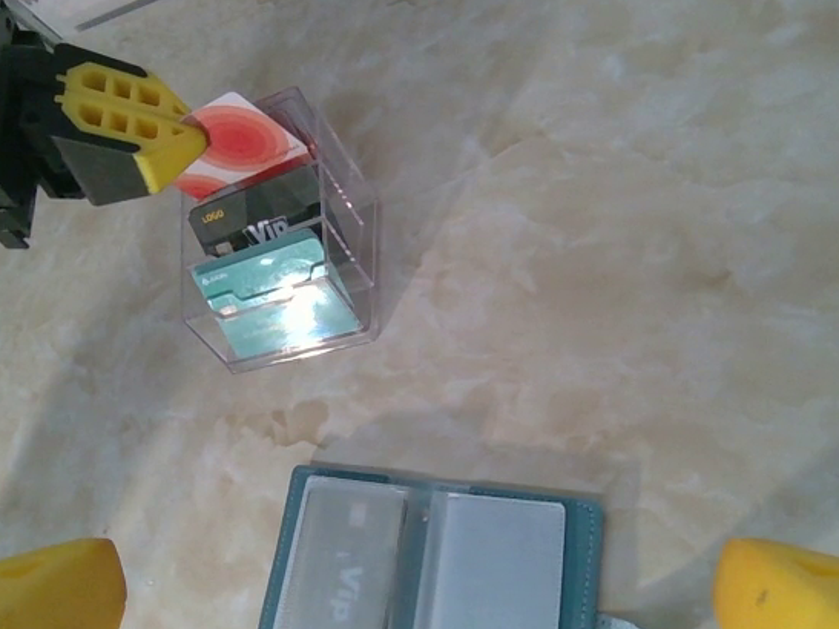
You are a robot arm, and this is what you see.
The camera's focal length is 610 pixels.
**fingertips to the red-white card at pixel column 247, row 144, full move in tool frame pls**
left 3.5 in / up 1.1 in / forward 10.3 in

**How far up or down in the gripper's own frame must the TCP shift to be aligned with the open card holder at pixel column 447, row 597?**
down 5.3 in

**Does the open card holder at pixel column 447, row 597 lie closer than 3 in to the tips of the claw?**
no

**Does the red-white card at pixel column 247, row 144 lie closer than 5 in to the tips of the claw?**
no

